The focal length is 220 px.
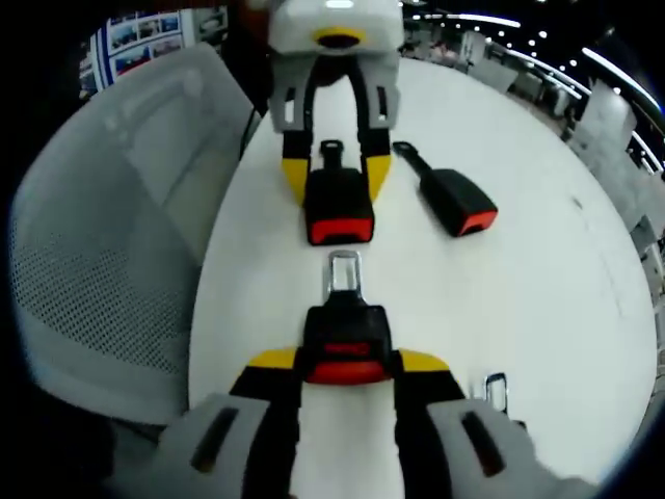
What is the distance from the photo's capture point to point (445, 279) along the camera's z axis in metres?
0.155

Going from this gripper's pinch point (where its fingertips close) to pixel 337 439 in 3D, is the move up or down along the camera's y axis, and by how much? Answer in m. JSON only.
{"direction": "down", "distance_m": 0.048}

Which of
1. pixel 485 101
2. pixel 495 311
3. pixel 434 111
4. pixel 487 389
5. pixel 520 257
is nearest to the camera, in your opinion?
pixel 487 389

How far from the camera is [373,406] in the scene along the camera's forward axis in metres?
0.108

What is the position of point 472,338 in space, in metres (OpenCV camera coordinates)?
(0.096, 0.060, 0.129)

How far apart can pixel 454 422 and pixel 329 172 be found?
0.615 feet

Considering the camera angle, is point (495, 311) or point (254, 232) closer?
point (495, 311)

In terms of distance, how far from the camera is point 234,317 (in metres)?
0.138

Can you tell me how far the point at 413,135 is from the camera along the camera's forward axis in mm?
278

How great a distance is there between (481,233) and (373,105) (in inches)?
5.95

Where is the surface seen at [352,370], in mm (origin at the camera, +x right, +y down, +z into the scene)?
(7, 58, 100)

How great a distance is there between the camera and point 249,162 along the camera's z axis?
23.6 cm

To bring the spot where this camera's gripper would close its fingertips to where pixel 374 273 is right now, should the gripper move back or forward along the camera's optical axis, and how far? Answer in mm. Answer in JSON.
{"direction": "forward", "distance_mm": 32}

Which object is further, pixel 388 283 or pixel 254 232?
pixel 254 232

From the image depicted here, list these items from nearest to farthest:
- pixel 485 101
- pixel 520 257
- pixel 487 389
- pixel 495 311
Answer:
1. pixel 487 389
2. pixel 495 311
3. pixel 520 257
4. pixel 485 101

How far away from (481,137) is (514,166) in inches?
3.53

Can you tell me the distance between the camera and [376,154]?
0.155 m

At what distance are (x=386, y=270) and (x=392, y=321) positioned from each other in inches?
1.52

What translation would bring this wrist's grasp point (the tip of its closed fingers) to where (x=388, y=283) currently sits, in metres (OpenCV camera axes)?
(0.031, -0.041, 0.028)

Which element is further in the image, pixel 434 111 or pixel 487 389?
pixel 434 111

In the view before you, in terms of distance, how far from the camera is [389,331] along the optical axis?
11.9 cm

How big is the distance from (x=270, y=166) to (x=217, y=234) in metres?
0.102

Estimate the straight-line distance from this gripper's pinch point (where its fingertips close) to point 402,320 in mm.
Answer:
44

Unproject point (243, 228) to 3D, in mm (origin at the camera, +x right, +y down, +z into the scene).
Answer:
(-84, -23, 180)

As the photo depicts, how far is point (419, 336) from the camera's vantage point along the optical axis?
0.435ft

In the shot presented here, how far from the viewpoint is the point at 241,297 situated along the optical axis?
146 millimetres

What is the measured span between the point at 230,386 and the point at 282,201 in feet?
0.529
